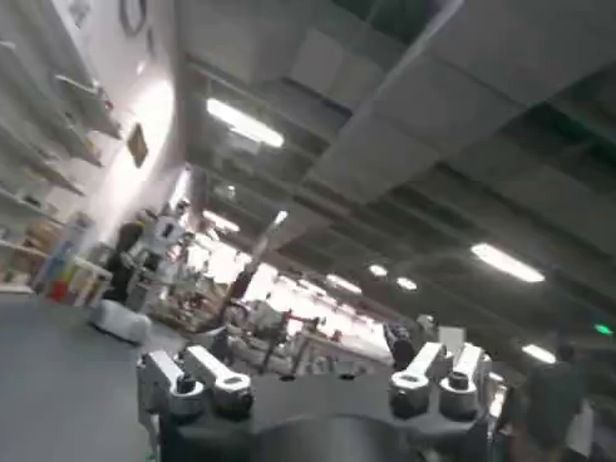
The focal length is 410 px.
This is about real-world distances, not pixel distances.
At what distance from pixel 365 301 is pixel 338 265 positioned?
38.61 inches

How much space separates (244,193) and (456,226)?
4.546 meters

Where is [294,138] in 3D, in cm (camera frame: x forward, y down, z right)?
(660.0, -147.8, -22.9)

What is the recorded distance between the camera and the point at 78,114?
10.795ft

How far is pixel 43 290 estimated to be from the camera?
387.2 centimetres

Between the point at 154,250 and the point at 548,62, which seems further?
the point at 154,250

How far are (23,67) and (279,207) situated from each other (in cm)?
704.3

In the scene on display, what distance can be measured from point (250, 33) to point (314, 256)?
16.996 feet

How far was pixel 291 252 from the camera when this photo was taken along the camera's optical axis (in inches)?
347.19

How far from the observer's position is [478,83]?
3.396 metres

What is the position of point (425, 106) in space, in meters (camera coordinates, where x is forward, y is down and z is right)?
(3.954, -1.186, 1.118)

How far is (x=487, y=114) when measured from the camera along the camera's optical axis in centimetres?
367.4

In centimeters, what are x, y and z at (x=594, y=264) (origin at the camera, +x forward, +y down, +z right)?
(613.6, 48.8, 419.6)

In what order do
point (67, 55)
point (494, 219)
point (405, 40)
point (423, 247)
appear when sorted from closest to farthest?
1. point (67, 55)
2. point (405, 40)
3. point (494, 219)
4. point (423, 247)

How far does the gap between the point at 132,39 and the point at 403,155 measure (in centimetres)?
315.4

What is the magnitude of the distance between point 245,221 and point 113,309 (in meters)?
5.106

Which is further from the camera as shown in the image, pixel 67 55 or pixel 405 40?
pixel 405 40

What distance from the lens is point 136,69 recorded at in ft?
13.660

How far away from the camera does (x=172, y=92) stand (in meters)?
5.770

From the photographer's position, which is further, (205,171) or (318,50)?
(205,171)

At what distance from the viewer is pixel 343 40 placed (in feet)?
13.786

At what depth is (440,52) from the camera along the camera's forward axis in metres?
3.271

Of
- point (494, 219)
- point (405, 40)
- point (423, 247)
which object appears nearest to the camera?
point (405, 40)
